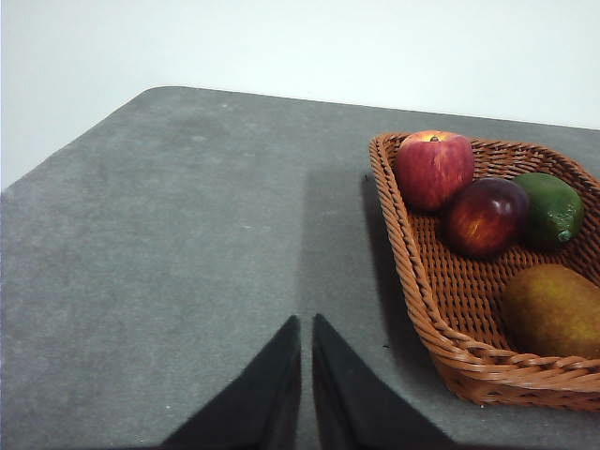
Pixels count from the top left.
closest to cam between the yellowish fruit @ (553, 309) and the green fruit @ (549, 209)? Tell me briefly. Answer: the yellowish fruit
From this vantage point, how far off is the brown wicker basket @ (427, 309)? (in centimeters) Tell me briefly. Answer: I'd estimate 21.7 centimeters.
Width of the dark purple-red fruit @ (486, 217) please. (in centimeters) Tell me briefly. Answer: About 6.6 centimeters across.
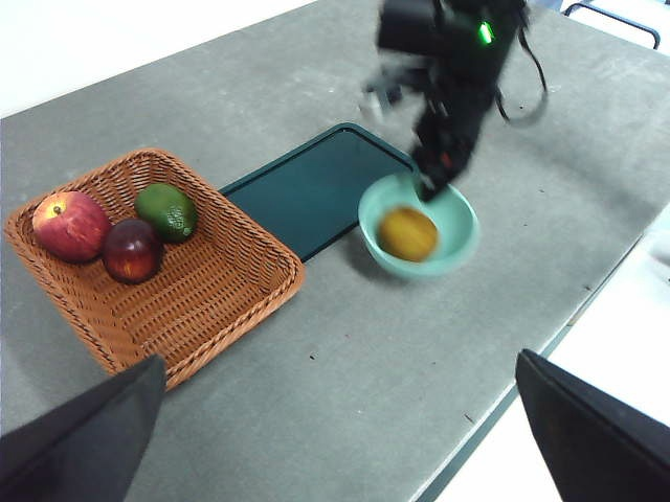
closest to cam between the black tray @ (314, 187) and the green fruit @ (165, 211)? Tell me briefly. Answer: the green fruit
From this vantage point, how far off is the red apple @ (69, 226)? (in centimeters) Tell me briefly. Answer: I'd estimate 48.8 centimeters.
